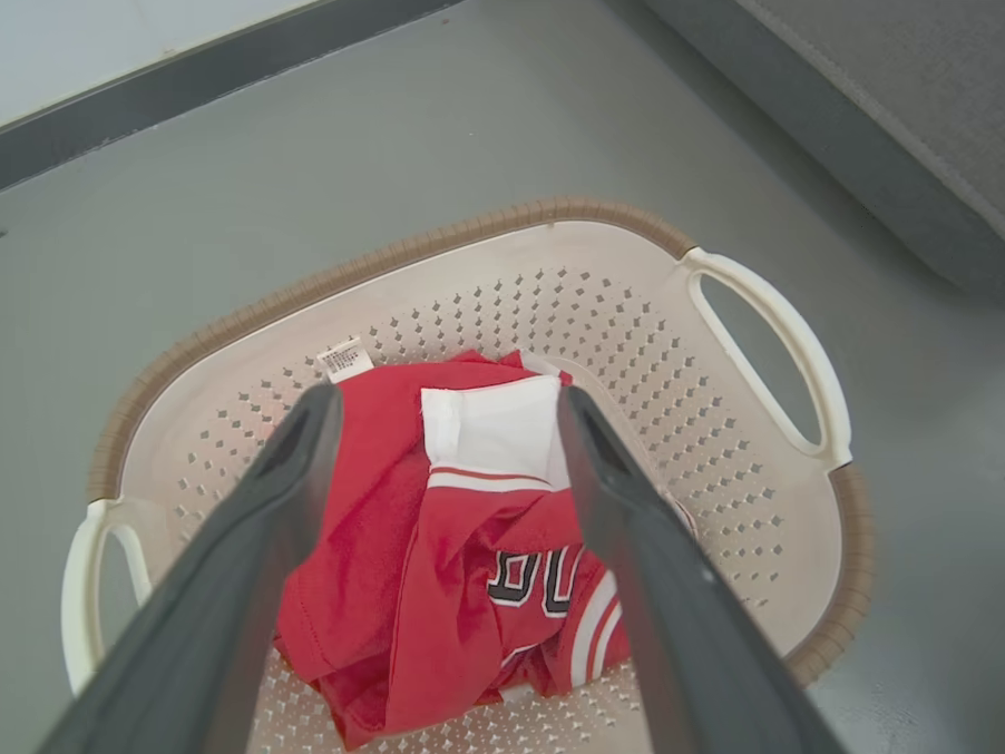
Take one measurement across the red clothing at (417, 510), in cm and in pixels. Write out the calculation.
True size ~ 17.5 cm
Edge pixels: (379, 368), (470, 706)
Size in the image = sqrt((470 - 379)**2 + (706 - 368)**2) = 350 px
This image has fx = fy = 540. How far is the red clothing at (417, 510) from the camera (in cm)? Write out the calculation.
Distance = focal length * true size / size in the image = 540 * 17.5 / 350 = 27.0 cm
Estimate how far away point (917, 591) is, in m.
0.333
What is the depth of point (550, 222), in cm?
26.6
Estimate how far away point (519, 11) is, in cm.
51.0
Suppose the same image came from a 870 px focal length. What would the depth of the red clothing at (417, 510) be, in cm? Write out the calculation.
Distance = focal length * true size / size in the image = 870 * 17.5 / 350 = 43.5 cm
